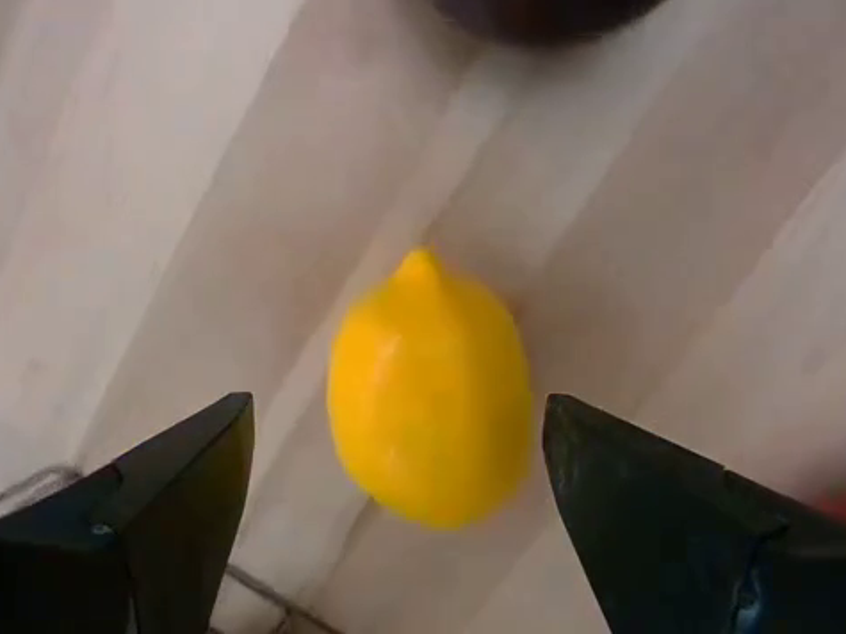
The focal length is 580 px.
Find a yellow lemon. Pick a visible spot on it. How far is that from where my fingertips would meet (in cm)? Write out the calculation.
Where the fingertips would meet: pixel (404, 420), depth ≈ 11.0 cm
Yellow lemon: pixel (430, 412), depth ≈ 12.8 cm
Forward = object depth - fingertip depth = 12.8 - 11.0 = 1.8 cm
Right of the fingertips ≈ 0.8 cm
Down from the fingertips ≈ 0.2 cm
Total distance = sqrt(forward^2 + right^2 + down^2) = sqrt(1.8^2 + 0.8^2 + 0.2^2) = 2.0 cm
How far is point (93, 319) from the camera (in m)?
0.18
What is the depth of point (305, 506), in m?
0.19
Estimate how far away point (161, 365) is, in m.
0.18
